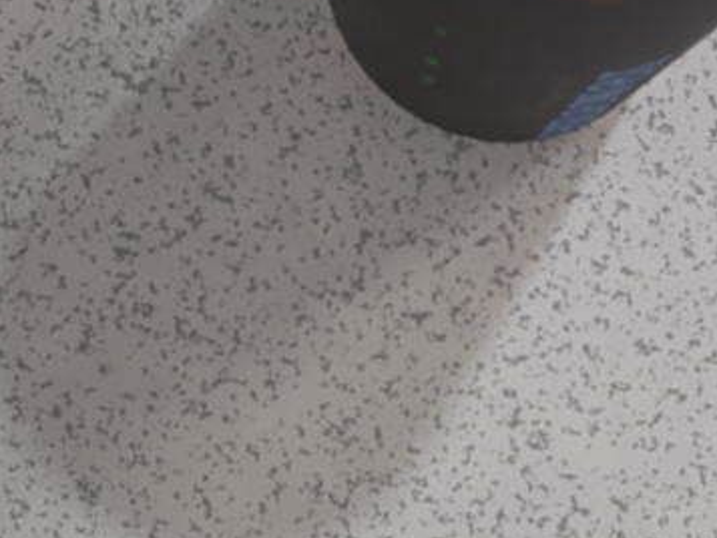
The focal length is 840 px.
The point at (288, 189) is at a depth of 13 cm.
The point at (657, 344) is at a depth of 13 cm.
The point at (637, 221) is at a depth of 13 cm.
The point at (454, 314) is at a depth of 13 cm.
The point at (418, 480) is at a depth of 13 cm.
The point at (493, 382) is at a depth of 13 cm.
